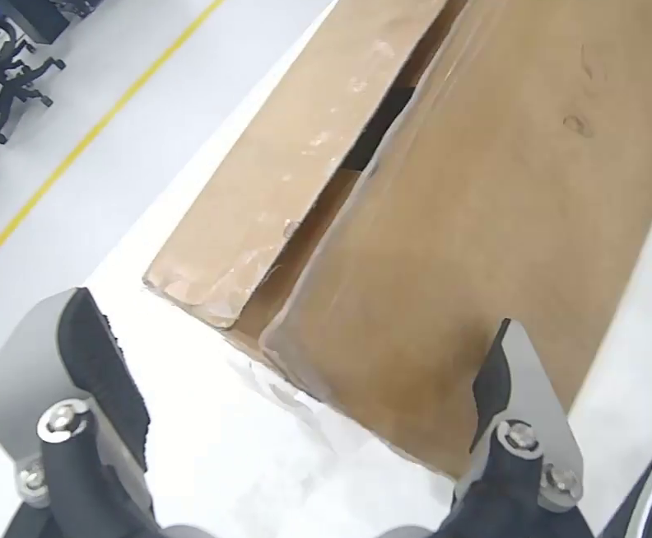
In this picture, how far from the camera is the point at (638, 404)? A rough figure will do. Use a full sentence.
=> The photo places the point at (638, 404) at a depth of 27 cm.
Of the point at (165, 280) and the point at (313, 423), which has the smaller depth? Use a full sentence.
=> Comparing how far the point at (165, 280) and the point at (313, 423) are from the camera, the nearer is the point at (165, 280).
Along the camera's viewing axis, how much farther is the point at (101, 25) than the point at (100, 154)? A rough figure will do. Use a full sentence.
=> Compared with the point at (100, 154), the point at (101, 25) is farther from the lens by 79 cm.
Would you say the point at (152, 319) is behind the point at (187, 87), depth-wise, from the camera's view? Reply YES or NO.
=> NO
Please estimate how far the point at (165, 280) lies from the point at (152, 319). A rough figure will do. Use a full sentence.
=> Measured in 3D, the distance from the point at (165, 280) to the point at (152, 319) is 25 cm.
